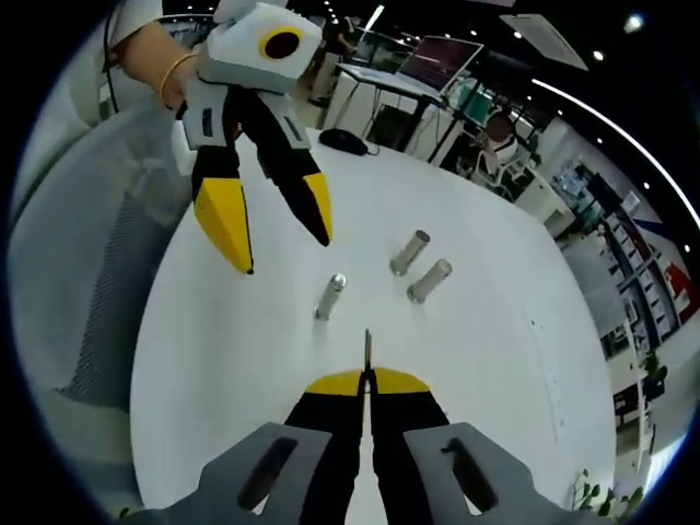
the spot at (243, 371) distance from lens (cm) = 16.6
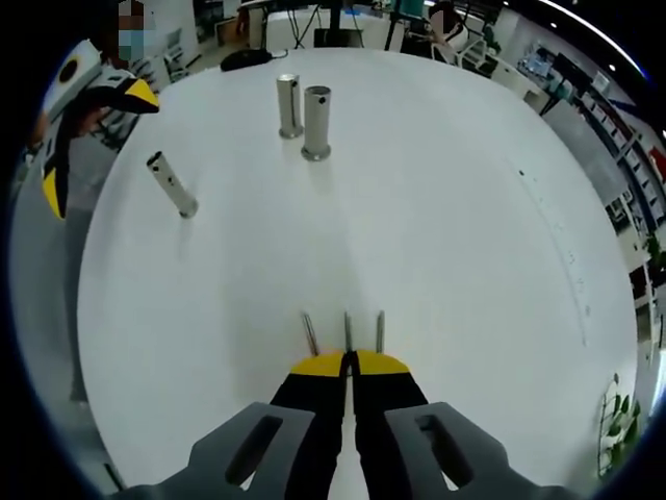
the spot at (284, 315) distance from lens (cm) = 12.8
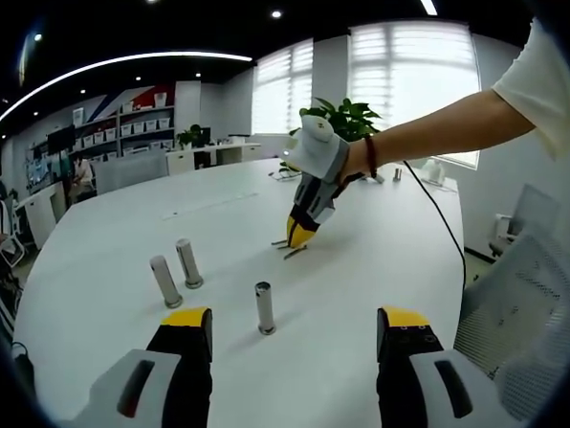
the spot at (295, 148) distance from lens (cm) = 23.9
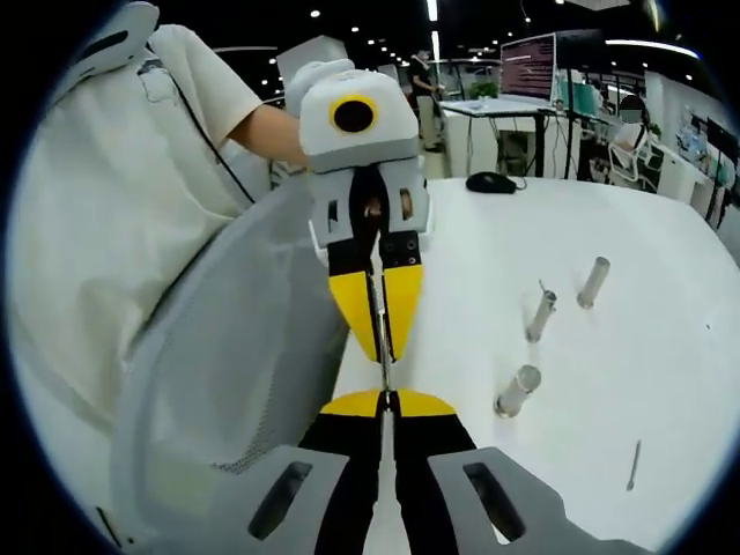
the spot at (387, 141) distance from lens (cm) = 13.5
